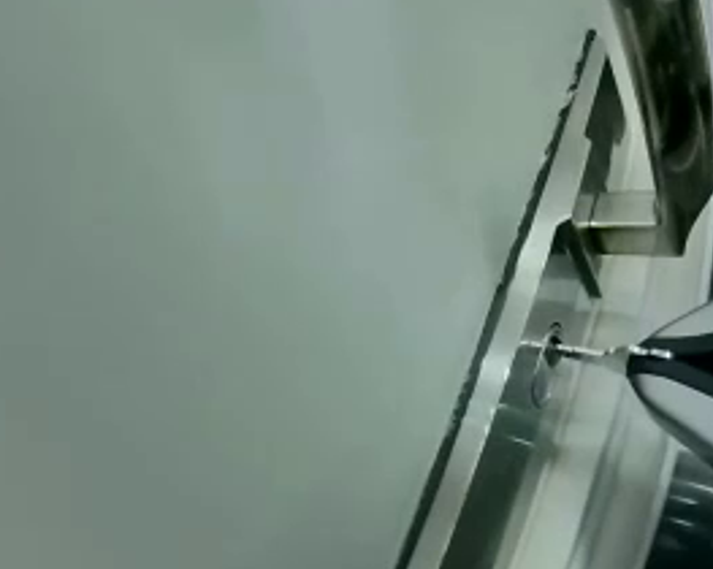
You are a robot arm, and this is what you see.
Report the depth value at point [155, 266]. approximately 80 millimetres
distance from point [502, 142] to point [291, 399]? approximately 127 millimetres
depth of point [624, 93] approximately 250 millimetres
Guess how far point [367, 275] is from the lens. approximately 115 millimetres
